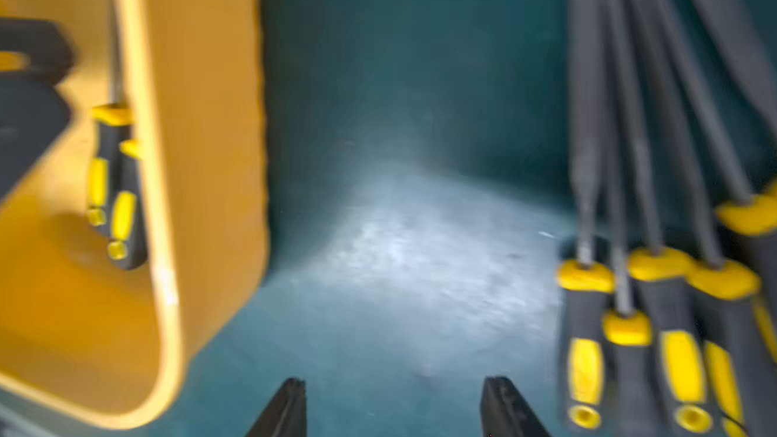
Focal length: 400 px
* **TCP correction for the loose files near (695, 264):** 101 mm to the right, 11 mm up
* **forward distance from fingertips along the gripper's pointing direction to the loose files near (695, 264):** 40 mm
